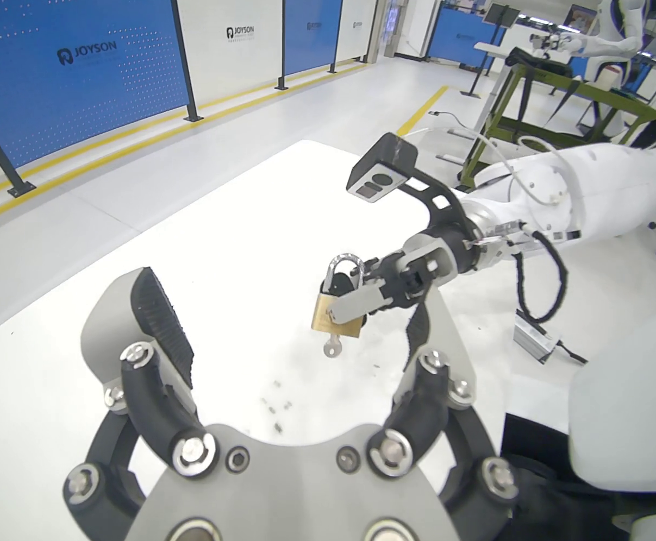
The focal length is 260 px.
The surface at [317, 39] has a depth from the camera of 3.56 m.
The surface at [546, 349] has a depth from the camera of 1.06 m.
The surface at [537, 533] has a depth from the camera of 0.46 m.
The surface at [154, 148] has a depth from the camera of 1.84 m.
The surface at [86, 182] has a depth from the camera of 1.45 m.
